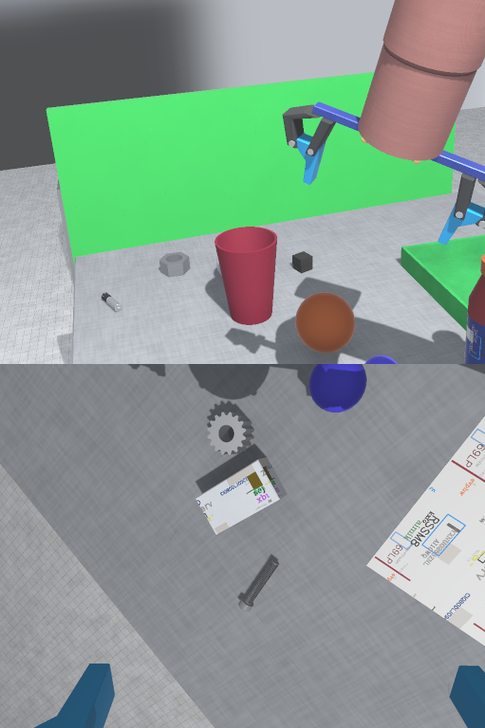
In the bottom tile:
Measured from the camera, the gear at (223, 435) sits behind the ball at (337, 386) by 0.062 metres.
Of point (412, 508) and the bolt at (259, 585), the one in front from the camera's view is point (412, 508).
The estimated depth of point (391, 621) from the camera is 0.349 metres.
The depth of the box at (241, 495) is 0.334 metres.
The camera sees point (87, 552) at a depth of 0.433 metres.
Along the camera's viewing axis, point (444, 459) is 0.304 metres out.
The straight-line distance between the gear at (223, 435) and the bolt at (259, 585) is 0.132 metres.
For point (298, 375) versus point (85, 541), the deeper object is point (85, 541).
